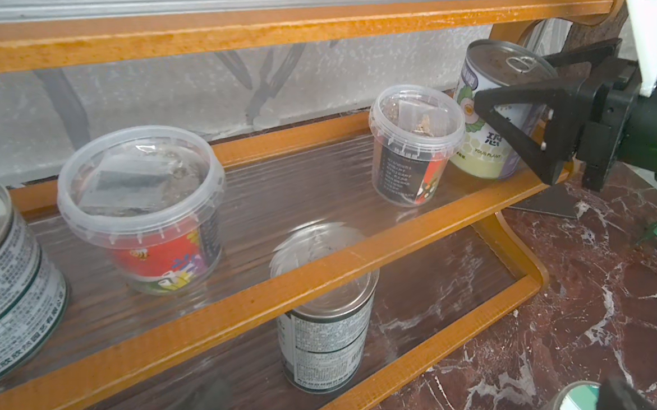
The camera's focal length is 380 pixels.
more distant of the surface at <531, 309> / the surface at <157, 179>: The surface at <531, 309>.
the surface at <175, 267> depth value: 8.9 inches.
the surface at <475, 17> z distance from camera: 8.0 inches.
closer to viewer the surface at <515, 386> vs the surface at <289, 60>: The surface at <515, 386>.
